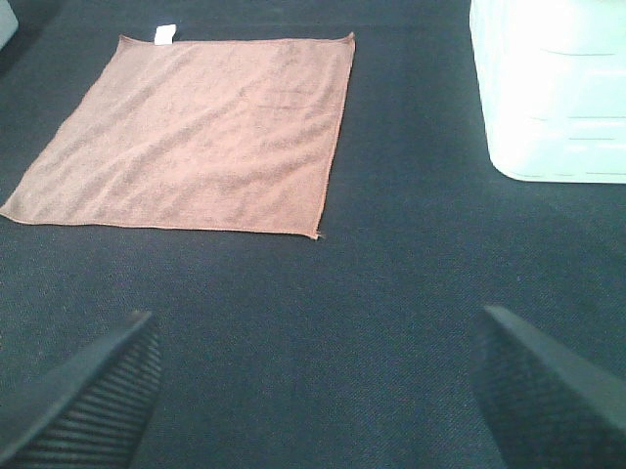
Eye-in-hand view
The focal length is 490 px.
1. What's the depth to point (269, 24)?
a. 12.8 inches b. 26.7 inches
b.
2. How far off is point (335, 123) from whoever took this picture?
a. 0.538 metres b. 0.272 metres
a.
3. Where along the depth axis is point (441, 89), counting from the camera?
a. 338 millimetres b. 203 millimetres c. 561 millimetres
c.
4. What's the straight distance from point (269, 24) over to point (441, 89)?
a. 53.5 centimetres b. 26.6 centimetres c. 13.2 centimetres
b.
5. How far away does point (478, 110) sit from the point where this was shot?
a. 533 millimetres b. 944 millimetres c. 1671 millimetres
a.
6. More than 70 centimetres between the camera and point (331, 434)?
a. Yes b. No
b.
